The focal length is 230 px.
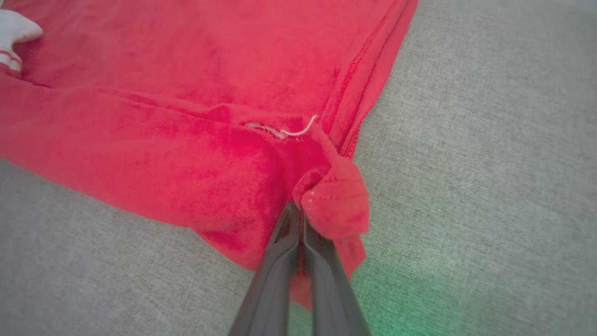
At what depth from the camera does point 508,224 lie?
10.4 centimetres

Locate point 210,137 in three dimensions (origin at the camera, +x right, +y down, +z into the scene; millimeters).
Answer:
(-46, -15, 121)

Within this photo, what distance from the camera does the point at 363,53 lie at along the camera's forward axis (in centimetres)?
13.4

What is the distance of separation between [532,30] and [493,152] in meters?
0.122

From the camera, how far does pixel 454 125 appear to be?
12.4 cm

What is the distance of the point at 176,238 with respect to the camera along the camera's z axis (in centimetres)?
11.4

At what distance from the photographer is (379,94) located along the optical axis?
0.133 metres

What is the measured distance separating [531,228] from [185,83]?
19.8 cm

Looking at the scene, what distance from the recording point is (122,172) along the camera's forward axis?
11.8 cm

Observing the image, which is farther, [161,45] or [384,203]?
[161,45]

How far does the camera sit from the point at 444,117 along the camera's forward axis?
0.126 metres

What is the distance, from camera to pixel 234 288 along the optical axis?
10.5cm

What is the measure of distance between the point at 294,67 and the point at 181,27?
89mm

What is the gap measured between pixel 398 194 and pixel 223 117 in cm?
9.9

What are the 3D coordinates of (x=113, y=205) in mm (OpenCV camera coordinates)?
(-99, 20, 121)

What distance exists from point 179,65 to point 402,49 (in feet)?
0.470

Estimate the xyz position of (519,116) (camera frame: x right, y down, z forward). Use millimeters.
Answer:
(125, -29, 124)

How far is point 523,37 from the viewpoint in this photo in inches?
5.98

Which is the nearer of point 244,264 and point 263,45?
point 244,264
